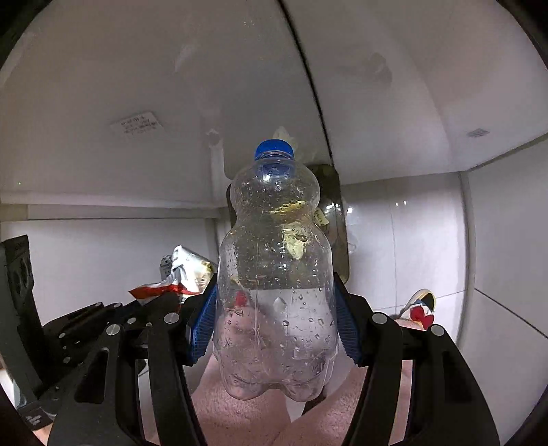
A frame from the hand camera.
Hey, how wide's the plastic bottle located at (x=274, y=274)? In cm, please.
5.4

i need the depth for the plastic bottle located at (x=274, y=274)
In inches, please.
3.4

